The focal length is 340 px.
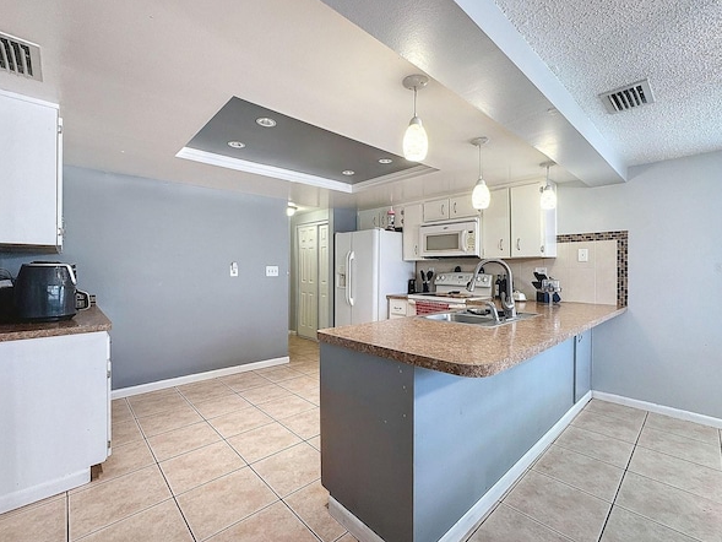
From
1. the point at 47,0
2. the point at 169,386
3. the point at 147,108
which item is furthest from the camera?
the point at 169,386

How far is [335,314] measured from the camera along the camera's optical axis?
5128 mm

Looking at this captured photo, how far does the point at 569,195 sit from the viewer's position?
131 inches

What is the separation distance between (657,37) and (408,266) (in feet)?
11.9

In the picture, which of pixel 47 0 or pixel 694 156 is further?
pixel 694 156

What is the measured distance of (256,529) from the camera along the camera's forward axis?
1.62m

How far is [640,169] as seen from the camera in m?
2.93

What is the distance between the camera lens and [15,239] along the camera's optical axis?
189 centimetres

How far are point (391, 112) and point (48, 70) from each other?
162 centimetres

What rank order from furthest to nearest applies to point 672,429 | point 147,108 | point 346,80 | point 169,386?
point 169,386
point 672,429
point 147,108
point 346,80

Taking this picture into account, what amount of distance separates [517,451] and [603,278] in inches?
79.4

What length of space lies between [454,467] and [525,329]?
2.48 ft

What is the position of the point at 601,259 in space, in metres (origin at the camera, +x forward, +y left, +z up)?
(3.14, -2.25, 0.11)

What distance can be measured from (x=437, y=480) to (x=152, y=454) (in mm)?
1908

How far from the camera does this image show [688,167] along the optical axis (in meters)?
2.70

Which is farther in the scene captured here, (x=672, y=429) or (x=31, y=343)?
(x=672, y=429)

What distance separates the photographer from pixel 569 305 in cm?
299

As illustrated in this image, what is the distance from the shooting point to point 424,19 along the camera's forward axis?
1029 millimetres

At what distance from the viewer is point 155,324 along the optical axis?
343 centimetres

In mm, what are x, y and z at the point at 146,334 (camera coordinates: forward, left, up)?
(3384, 2077, -611)

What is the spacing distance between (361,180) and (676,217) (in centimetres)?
288

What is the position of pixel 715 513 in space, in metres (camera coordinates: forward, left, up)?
(1.69, -1.78, -1.21)

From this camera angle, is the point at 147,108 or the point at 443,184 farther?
the point at 443,184
